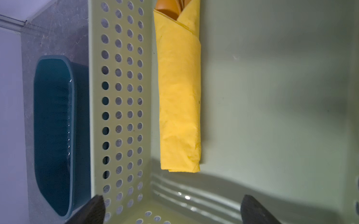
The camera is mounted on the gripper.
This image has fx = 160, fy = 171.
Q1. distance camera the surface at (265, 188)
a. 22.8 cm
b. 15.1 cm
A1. b

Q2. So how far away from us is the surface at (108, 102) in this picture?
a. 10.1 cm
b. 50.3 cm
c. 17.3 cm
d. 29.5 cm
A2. c

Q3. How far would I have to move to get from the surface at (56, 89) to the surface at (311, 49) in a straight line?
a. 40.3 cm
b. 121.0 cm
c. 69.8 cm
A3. a

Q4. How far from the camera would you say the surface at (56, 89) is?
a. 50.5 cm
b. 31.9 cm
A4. b

